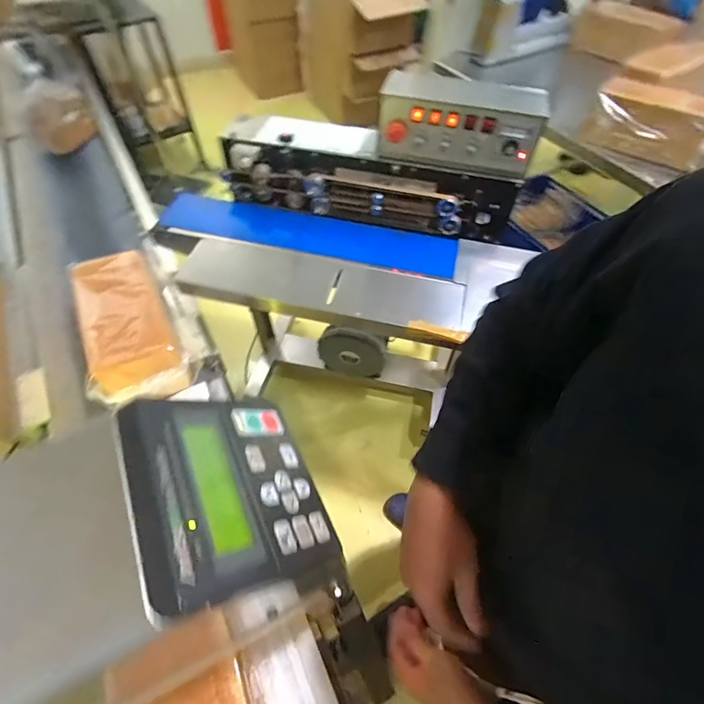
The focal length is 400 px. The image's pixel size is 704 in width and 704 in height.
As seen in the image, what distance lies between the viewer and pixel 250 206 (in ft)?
3.397

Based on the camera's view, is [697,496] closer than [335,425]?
Yes

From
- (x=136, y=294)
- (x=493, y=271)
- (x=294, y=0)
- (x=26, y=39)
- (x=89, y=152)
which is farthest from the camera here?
(x=294, y=0)

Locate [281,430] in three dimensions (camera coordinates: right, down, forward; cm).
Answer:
(-6.6, 7.3, 37.2)

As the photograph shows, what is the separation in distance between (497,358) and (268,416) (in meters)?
0.214

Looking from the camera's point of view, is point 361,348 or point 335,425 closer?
point 361,348

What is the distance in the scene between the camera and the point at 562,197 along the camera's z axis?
185.6cm

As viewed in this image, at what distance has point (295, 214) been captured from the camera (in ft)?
3.361

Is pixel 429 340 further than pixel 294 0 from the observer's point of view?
No

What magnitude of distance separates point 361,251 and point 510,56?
930 millimetres

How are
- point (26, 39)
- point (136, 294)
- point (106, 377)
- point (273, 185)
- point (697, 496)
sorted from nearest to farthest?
1. point (697, 496)
2. point (106, 377)
3. point (136, 294)
4. point (273, 185)
5. point (26, 39)

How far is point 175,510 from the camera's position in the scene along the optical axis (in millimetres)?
256

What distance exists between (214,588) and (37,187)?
146.9cm

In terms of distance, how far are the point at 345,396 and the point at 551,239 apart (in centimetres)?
113.7

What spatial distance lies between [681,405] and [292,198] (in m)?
0.926

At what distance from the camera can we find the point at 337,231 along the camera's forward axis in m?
1.030

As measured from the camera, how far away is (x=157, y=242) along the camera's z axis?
3.293 feet

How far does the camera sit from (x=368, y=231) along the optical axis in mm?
1011

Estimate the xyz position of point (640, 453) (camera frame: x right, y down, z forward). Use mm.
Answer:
(223, 79, 309)

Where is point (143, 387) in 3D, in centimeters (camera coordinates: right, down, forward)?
(-37.8, 6.4, 72.2)

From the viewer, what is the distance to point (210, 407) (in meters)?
0.337

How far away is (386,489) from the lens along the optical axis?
1375 mm

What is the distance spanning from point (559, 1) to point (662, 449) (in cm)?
171.1
